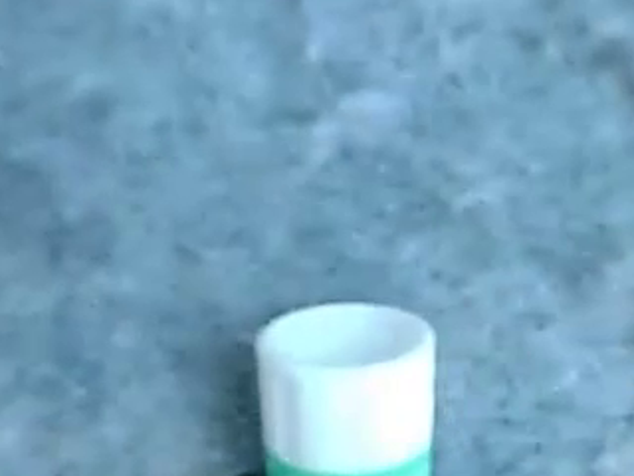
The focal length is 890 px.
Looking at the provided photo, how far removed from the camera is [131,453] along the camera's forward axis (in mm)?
117

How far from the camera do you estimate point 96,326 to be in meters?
0.113

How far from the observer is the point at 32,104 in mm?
105

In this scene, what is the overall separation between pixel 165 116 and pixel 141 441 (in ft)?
0.139

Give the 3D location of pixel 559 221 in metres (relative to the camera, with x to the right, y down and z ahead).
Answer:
(0.029, -0.002, 0.104)

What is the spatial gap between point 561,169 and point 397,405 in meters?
0.033

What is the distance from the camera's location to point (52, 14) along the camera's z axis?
10.2 cm

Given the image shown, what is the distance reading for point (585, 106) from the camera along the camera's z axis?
0.100 metres

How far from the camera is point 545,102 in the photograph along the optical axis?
0.100 meters

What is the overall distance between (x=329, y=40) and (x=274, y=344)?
0.034m

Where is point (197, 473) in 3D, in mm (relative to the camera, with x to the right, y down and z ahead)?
(-16, 31, 118)

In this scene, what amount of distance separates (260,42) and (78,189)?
0.027 meters

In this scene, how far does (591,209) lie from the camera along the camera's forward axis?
10.3cm

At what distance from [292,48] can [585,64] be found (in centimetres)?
3.2

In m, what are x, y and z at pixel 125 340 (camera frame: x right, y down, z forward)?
(-0.024, 0.013, 0.113)

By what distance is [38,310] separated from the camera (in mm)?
113

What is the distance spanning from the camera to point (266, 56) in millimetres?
102
